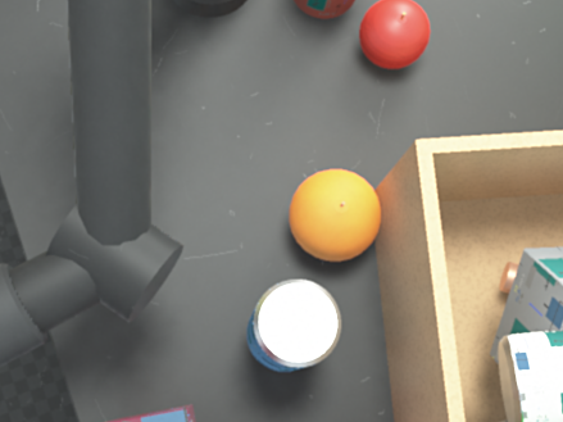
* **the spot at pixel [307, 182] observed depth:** 71 centimetres.
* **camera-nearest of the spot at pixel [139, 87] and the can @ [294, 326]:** The spot at pixel [139, 87].
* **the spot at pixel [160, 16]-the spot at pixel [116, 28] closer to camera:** The spot at pixel [116, 28].
